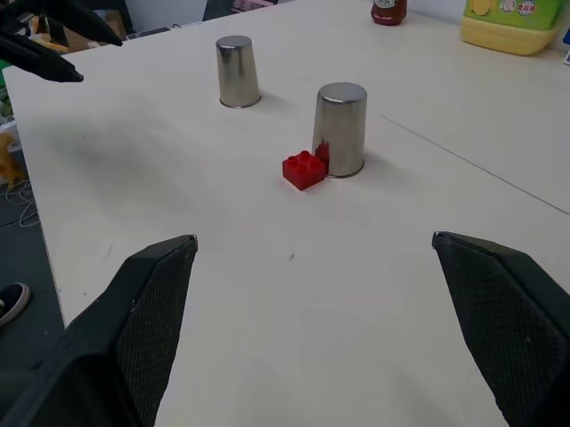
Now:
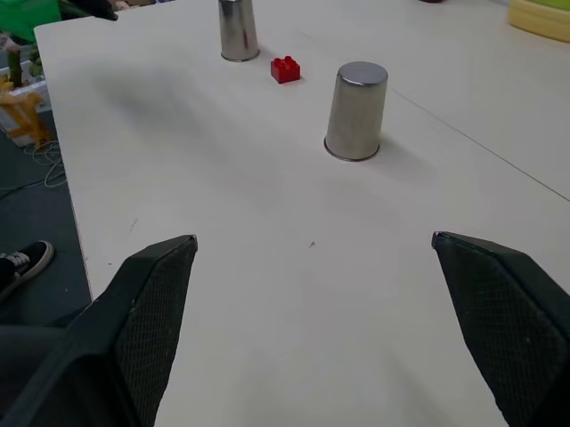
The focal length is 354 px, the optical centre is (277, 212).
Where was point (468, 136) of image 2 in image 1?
[446, 147]
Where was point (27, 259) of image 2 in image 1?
[1, 304]
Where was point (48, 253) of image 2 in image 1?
[24, 295]
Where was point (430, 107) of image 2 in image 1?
[408, 122]
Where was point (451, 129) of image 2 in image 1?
[430, 141]
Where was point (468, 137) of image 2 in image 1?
[446, 148]
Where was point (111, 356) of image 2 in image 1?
on the gripper
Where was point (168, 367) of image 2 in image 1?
on the gripper
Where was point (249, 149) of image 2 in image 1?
[235, 172]
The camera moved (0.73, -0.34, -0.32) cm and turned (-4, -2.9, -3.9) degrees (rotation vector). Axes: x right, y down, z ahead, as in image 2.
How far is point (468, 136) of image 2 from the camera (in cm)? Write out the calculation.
Match in image 1: (446, 147)
Lens distortion: small
Corrected for the turn = (446, 147) rotated by (4, 2.9, 3.9) degrees = (476, 132)
Parallax in x = 476 − 468 = 8 px, too small to triangulate
Depth ≈ 36.6 cm
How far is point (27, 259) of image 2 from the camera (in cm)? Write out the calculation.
Match in image 1: (1, 304)
Lens distortion: small
Corrected for the turn = (1, 304) rotated by (4, 2.9, 3.9) degrees = (28, 258)
Parallax in x = 28 − 27 = 1 px, too small to triangulate
Depth ≈ 111.0 cm
